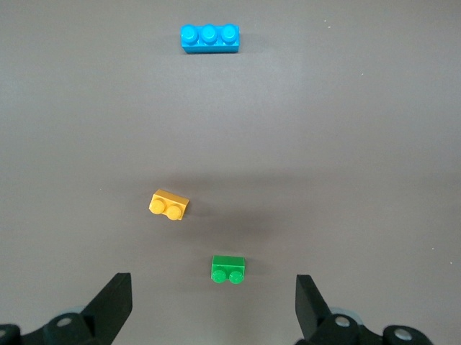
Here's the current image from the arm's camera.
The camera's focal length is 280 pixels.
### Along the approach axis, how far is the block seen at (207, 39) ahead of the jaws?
around 30.0 cm

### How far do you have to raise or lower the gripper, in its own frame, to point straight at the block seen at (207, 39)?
25.4 cm up

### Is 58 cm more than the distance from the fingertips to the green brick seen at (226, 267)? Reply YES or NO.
YES

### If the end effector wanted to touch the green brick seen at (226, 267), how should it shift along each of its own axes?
0.2 cm to the left, 14.4 cm down and 35.2 cm forward

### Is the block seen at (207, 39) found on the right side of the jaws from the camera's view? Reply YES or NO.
NO

